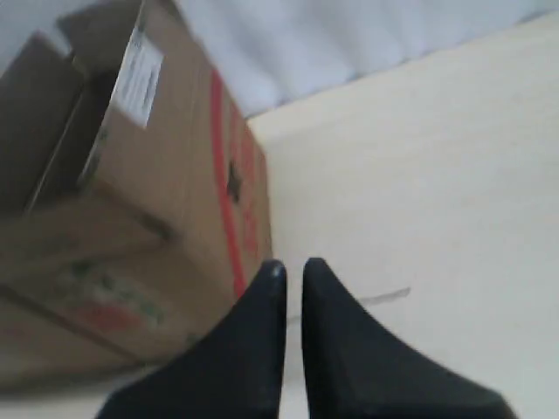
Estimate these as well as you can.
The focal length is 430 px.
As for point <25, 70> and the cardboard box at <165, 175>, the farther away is point <25, 70>.
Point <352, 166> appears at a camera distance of 0.490 m.
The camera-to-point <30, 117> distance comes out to 0.374 m.
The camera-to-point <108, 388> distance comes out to 0.420 m.
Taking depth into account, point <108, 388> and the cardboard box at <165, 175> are 0.263 m apart.
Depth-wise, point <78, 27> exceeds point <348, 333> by 0.362 m.
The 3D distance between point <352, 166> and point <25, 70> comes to 0.337 m.
